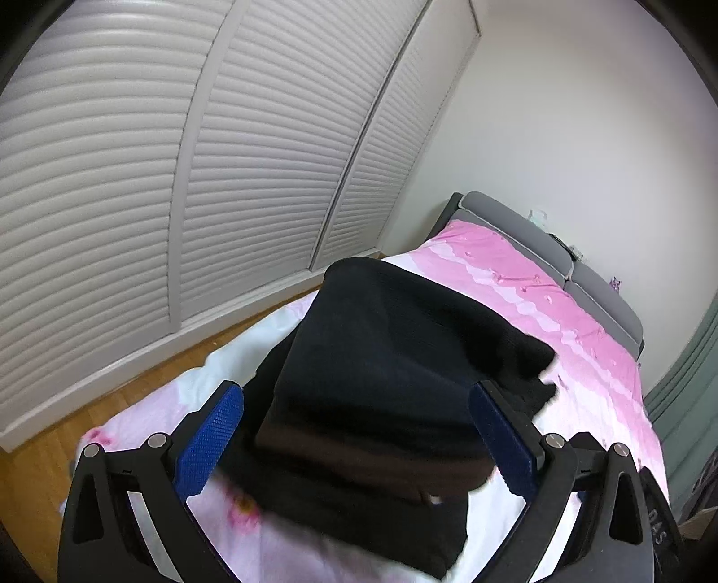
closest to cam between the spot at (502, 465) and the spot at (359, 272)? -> The spot at (502, 465).
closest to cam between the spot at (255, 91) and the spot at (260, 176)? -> The spot at (255, 91).
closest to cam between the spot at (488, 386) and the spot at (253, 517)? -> The spot at (488, 386).
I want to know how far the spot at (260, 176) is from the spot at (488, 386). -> About 100.3cm.
